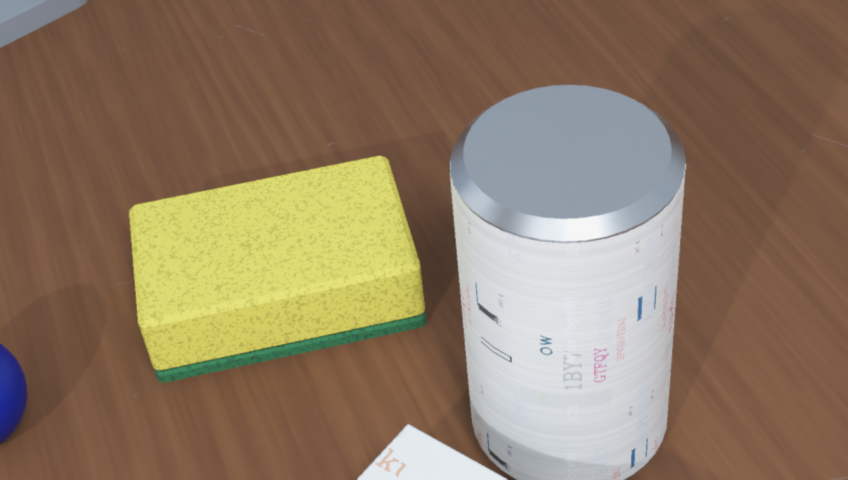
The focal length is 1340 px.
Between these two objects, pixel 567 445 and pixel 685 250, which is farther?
pixel 685 250

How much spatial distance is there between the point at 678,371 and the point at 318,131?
19.9 centimetres

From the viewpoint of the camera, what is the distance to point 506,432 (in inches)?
16.70

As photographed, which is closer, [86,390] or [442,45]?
[86,390]

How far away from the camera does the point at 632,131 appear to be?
14.90 inches

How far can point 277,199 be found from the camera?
0.505m

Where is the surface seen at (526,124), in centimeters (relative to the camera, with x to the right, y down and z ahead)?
(2.9, -3.3, 38.4)

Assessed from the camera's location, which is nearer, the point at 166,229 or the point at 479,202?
the point at 479,202

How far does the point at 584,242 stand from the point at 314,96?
0.891ft

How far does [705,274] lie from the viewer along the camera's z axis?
1.654 ft

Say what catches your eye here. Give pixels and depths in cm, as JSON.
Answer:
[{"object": "can", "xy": [568, 279], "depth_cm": 36.5}]

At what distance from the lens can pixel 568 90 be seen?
1.293ft

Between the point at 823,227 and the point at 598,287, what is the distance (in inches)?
7.25

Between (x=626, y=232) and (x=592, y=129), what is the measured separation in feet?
0.126

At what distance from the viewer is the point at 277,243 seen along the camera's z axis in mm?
487

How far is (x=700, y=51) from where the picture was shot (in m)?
0.603

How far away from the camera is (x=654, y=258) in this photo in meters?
0.371

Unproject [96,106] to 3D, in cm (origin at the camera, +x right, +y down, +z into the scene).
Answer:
(-14.9, -6.1, 61.0)
